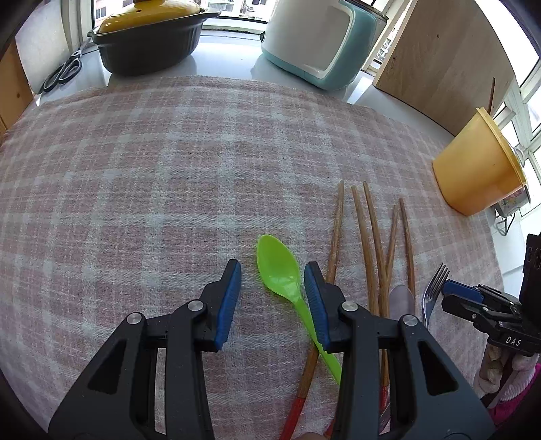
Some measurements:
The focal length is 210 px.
Query: Find the distance between the point at 294,97 and the camera. (in cm) Digits only.
Result: 22.4
Query: What's the depth of the point at 250,98 in this frame in cm? Digits only.
Result: 20.1
Query: Depth to the point at 222,151, please. (in cm) Digits only.
Result: 16.0
Query: Is the separation between the point at 288,363 and the camera under 5.3 centimetres?
Result: No.
Query: Is the point at 204,303 or the point at 185,286 the nearer one?
Result: point at 204,303
Query: Estimate the camera's range to the point at 428,274. (in cm) Digits only.
Result: 16.7
Query: Next, the distance between the point at 204,303 and the point at 185,286. (in cm) Digits only.
Result: 4.3
